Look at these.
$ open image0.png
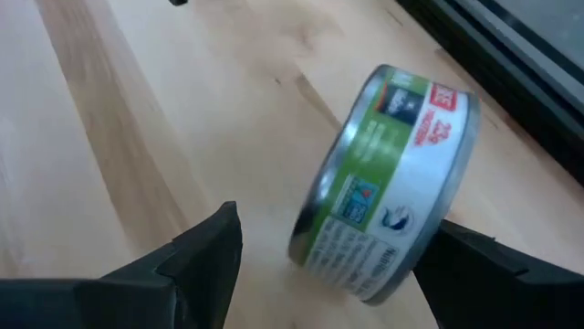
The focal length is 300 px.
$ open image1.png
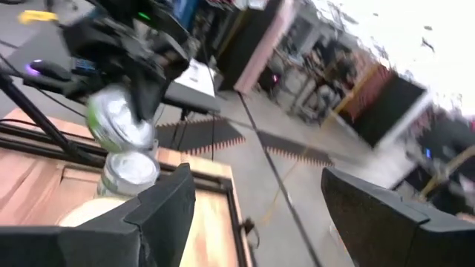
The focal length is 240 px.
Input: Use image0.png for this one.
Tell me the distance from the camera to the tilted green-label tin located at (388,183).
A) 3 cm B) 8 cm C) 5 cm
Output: B
